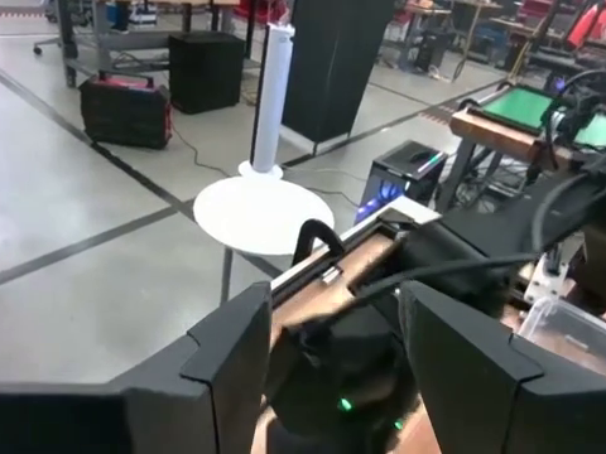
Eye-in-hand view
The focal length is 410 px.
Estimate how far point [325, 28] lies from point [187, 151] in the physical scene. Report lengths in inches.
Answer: I get 52.1in.
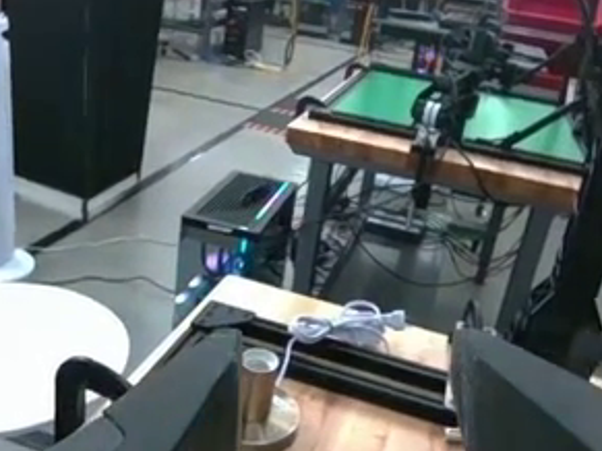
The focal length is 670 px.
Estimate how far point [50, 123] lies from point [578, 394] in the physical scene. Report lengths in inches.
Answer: I get 130.5in.
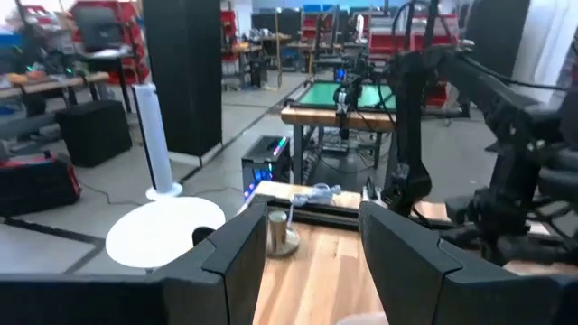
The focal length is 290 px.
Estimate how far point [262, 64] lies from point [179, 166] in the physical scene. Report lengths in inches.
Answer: I get 136.3in.
